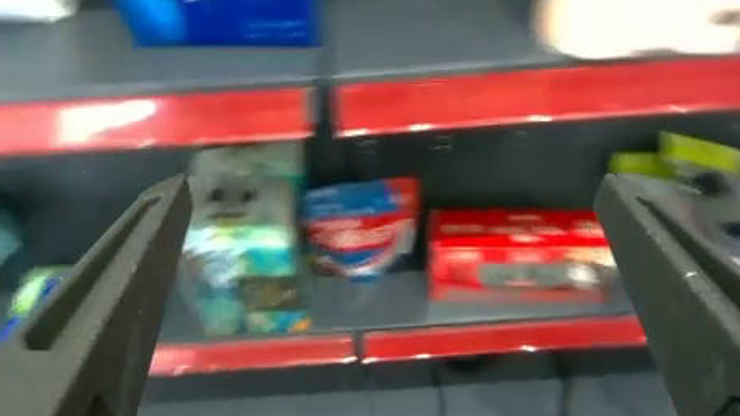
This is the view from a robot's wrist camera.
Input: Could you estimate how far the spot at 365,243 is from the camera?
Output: 70.8 centimeters.
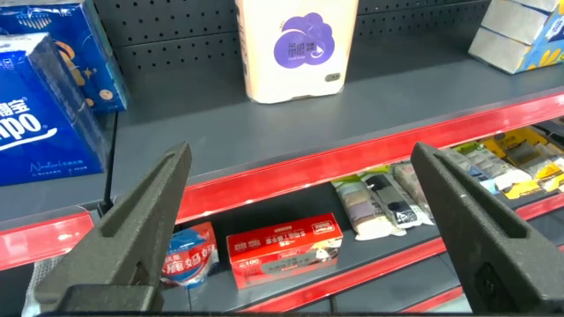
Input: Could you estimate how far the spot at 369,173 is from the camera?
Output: 79.2 centimeters.
